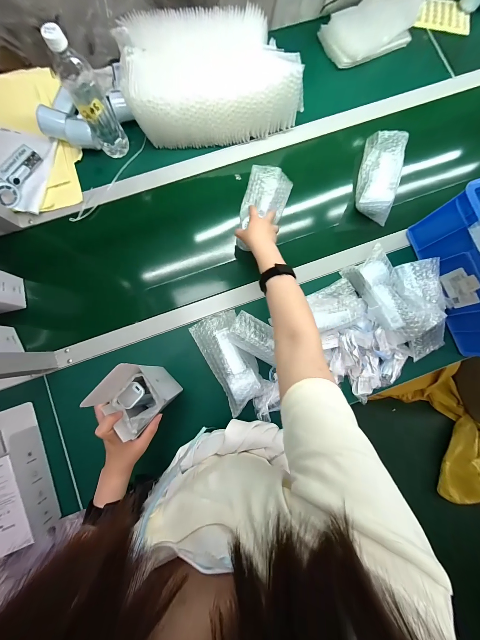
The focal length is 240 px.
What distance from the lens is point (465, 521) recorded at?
117.3 centimetres

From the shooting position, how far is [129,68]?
480mm

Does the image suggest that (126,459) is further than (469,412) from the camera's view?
No

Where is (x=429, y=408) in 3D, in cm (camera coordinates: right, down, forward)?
(99.2, 46.2, 125.0)

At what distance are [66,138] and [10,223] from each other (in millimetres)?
234

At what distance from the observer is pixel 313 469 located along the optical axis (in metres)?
0.188

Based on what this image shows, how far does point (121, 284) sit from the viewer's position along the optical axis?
0.868 metres

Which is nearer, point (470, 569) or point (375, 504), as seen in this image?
point (375, 504)

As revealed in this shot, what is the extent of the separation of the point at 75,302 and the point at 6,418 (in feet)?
1.196

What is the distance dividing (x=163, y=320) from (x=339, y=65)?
80.0 cm

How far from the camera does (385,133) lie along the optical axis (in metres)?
0.562

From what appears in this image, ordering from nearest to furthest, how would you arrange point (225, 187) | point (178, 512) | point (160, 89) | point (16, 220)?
point (178, 512), point (160, 89), point (16, 220), point (225, 187)

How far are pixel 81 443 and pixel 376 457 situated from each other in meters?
0.601

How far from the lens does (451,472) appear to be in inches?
47.44

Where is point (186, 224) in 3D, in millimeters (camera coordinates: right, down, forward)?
(-200, -359, 899)

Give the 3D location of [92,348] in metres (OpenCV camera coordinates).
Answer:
(-0.338, 0.066, 0.547)

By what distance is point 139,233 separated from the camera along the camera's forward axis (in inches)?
32.02

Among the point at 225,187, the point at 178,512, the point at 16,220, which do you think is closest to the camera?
the point at 178,512

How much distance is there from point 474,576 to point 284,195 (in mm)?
1879

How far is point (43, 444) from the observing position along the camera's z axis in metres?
0.507

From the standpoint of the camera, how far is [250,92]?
19.73 inches

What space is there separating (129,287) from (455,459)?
1.756 metres
